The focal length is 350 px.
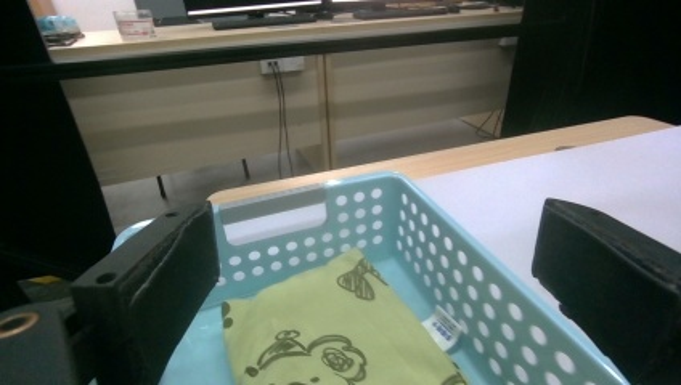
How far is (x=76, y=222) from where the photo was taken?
103.1 centimetres

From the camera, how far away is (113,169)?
127.3 centimetres

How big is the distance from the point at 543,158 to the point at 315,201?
36.9 centimetres

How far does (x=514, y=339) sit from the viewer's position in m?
0.185

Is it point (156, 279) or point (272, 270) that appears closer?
point (156, 279)

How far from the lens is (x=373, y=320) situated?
0.236 meters

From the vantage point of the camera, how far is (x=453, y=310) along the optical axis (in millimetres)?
237

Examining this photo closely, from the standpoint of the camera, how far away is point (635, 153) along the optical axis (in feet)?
1.593

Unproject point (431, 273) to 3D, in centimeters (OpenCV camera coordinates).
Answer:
(6.7, 6.0, 25.6)

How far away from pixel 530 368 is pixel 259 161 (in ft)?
6.076

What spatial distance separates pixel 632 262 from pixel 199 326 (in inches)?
10.63

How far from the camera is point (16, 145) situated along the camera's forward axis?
0.887m

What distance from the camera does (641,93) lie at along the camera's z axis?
1.160m

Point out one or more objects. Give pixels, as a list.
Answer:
- clear box [134, 24]
- long wooden desk [265, 37]

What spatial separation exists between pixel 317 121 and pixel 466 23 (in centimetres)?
68.0

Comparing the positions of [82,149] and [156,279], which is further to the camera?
[82,149]

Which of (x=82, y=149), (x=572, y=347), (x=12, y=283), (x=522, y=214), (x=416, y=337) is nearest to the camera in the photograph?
(x=572, y=347)

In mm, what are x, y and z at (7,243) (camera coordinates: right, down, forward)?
(-975, 148, 1012)
